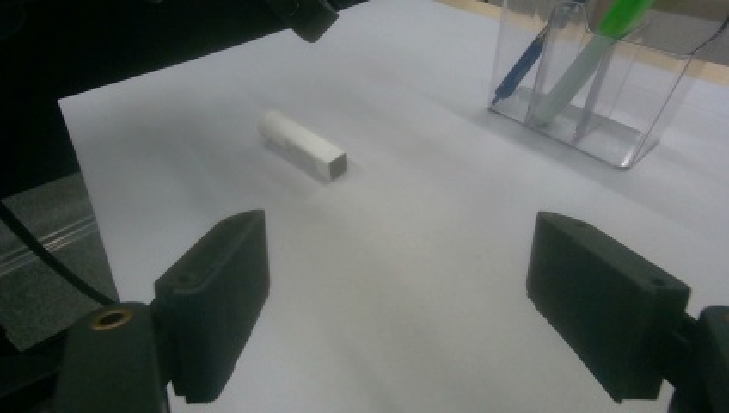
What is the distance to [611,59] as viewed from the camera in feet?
0.779

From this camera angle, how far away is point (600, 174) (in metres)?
0.270

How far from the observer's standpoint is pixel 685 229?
0.755ft

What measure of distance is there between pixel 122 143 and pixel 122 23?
0.986m

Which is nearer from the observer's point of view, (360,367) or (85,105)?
(360,367)

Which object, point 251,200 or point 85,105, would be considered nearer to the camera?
point 251,200

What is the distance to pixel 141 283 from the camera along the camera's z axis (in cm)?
23.2

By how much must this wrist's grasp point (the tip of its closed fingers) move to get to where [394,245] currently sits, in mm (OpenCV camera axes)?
(11, 18, 126)

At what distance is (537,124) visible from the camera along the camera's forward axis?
1.004ft

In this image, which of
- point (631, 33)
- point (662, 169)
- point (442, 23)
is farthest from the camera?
point (442, 23)

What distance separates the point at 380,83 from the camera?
389mm

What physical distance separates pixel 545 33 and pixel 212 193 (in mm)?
269

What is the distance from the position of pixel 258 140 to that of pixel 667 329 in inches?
12.37

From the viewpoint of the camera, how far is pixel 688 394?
6.2cm

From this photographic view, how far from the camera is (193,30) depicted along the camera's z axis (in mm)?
1146

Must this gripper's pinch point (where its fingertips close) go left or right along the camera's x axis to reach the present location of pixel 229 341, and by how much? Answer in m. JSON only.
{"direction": "left", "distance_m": 0.036}

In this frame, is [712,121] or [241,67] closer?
[712,121]

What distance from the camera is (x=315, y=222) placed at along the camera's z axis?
257 mm

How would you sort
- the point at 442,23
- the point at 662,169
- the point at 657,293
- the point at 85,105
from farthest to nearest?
the point at 442,23, the point at 85,105, the point at 662,169, the point at 657,293

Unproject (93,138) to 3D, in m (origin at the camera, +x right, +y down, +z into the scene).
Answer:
(-0.258, -0.065, 0.354)

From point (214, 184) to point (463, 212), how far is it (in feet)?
0.624

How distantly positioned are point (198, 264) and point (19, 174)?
65.18 inches

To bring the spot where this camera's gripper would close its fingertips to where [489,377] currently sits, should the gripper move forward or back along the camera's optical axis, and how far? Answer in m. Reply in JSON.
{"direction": "forward", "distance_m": 0.065}

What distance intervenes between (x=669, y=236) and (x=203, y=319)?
0.269 metres

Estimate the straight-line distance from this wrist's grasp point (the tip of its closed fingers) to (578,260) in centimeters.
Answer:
4.9

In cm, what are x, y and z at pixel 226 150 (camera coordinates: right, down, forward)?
(-11.9, -4.8, 32.4)

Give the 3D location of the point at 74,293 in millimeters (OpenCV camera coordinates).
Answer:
(-835, 251, 1070)
